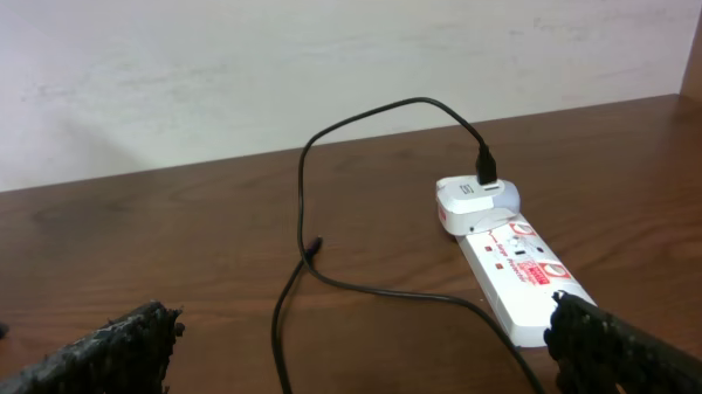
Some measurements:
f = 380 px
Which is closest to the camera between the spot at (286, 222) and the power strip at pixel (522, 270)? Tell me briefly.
the power strip at pixel (522, 270)
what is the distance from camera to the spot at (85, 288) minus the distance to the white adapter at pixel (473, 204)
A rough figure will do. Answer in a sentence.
The spot at (85, 288) is farther by 6 cm.
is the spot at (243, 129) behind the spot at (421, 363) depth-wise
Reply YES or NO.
YES
